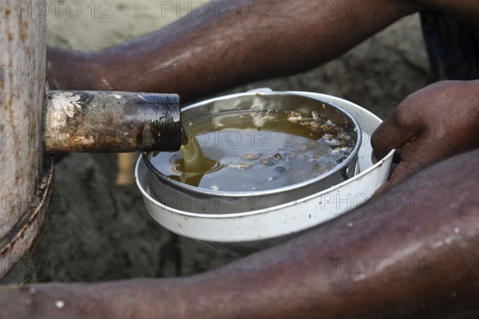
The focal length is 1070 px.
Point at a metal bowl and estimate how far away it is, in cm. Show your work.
Pixel: (255, 198)
Edges: (151, 192), (357, 122)
Apparent size = sqrt((357 - 151)^2 + (192 - 122)^2) = 218 px
True size: about 21.6 cm
Distance = focal length * true size / apparent size = 1070 * 21.6 / 218 = 106.0 cm
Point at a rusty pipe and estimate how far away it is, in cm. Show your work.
Pixel: (110, 122)
Edges: (43, 120), (179, 122)
Apparent size = sqrt((179 - 43)^2 + (122 - 120)^2) = 136 px
True size: about 13.4 cm
Distance = focal length * true size / apparent size = 1070 * 13.4 / 136 = 105.4 cm
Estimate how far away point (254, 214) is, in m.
1.015
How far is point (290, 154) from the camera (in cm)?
112.8
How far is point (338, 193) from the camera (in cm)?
102.9
